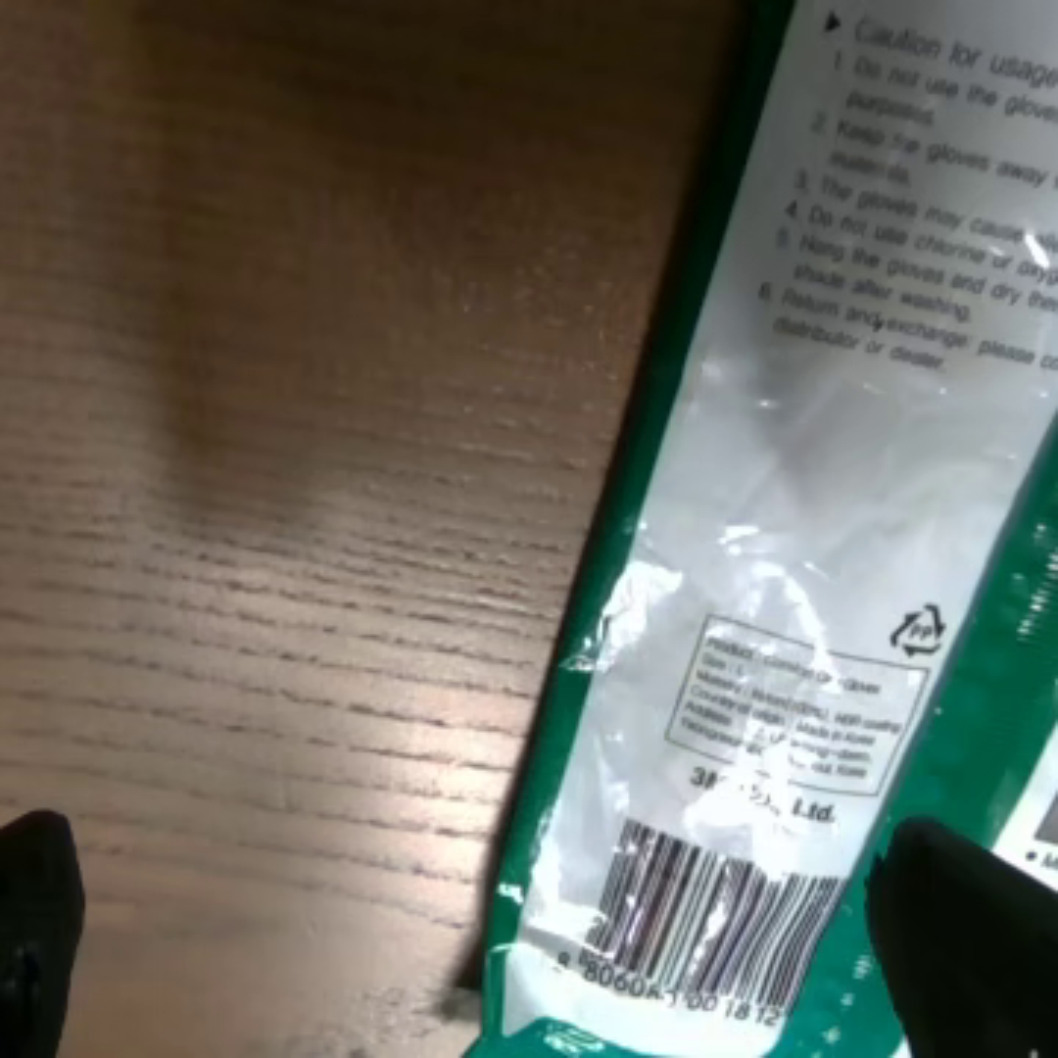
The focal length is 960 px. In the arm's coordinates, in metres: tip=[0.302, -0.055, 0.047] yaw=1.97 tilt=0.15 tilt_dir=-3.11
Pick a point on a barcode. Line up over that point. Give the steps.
Barcode: at (709, 927)
Where the gripper would land: (445, 629)
Gap right in the picture ≈ 0.044 m
Gap up in the picture ≈ -0.049 m
Picture right, in the arm's axes = (cos(yaw), sin(yaw)) = (cos(1.97), sin(1.97)) = (-0.389, 0.921)
Picture up, in the arm's axes = (-sin(yaw), cos(yaw)) = (-0.921, -0.389)
Move = gap right × picture right + gap up × picture up = 0.044 × (-0.389, 0.921) + (-0.049) × (-0.921, -0.389) = (0.028, 0.060) m
Target = tip + move = (0.302, -0.055) + (0.028, 0.060) = (0.330, 0.005) m
Length of the move = √(0.028² + 0.060²) = 0.066 m
Lined up before the move (within 0.02 m)? 0.066 ≥ 0.02, so no
